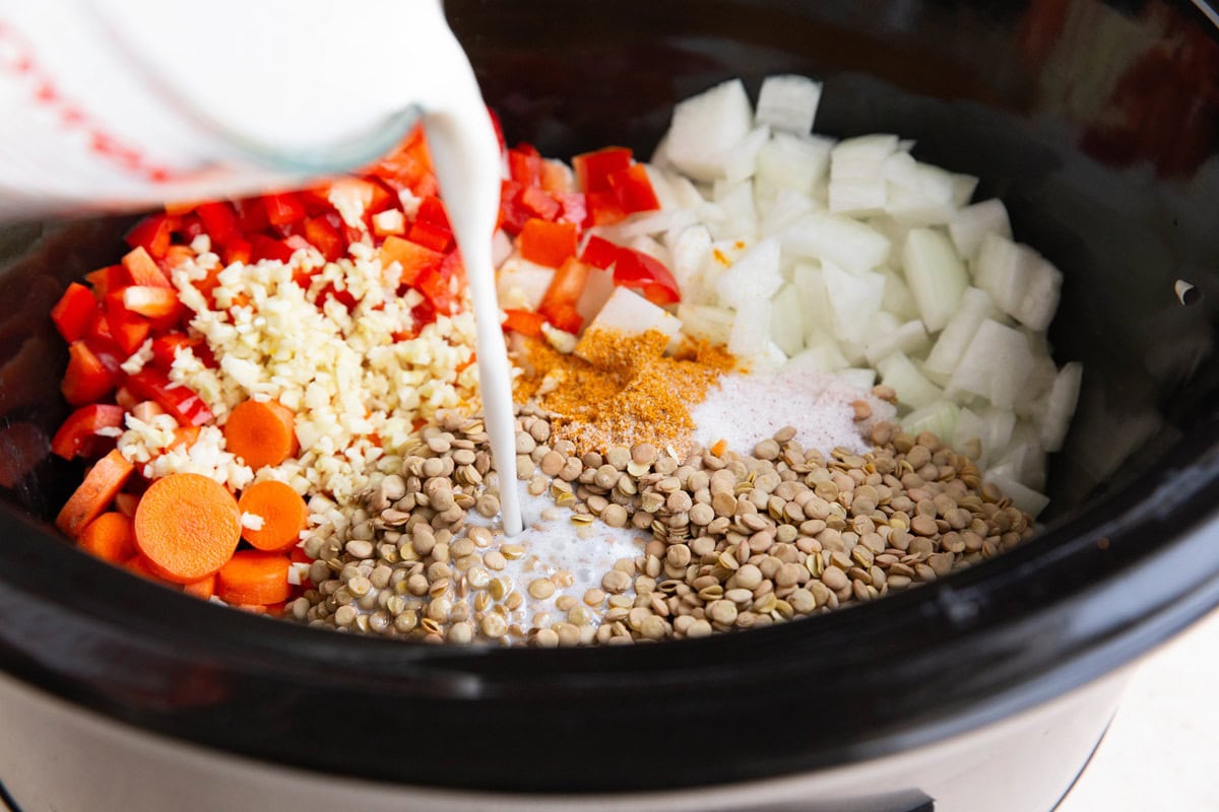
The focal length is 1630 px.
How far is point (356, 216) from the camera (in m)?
0.463
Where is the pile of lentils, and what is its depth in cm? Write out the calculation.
Position in the image: (689, 521)
Edges: (317, 557), (1024, 515)
Span in pixels = sqrt((1024 - 317)**2 + (557 - 515)**2) = 708 px
Physical span ~ 18.1 cm
Depth = focal length * physical span / span in pixels = 1630 * 18.1 / 708 = 41.7 cm
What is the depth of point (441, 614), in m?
0.395
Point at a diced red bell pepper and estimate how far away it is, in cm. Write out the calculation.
Position in the image: (170, 396)
Edges: (132, 376), (209, 421)
Span in pixels = sqrt((209 - 132)**2 + (421 - 376)**2) = 89 px
Physical span ~ 2.4 cm
Depth = focal length * physical span / span in pixels = 1630 * 2.4 / 89 = 44.0 cm
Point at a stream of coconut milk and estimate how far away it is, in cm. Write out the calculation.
Position in the image: (474, 233)
Edges: (438, 4), (514, 533)
Span in pixels = sqrt((514 - 438)**2 + (533 - 4)**2) = 534 px
Physical span ~ 12.7 cm
Depth = focal length * physical span / span in pixels = 1630 * 12.7 / 534 = 38.8 cm
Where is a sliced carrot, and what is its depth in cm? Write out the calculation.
Position in the image: (187, 526)
Edges: (177, 582), (196, 474)
Span in pixels = sqrt((196 - 177)**2 + (582 - 474)**2) = 110 px
Physical span ~ 2.8 cm
Depth = focal length * physical span / span in pixels = 1630 * 2.8 / 110 = 41.5 cm
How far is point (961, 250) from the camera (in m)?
0.474
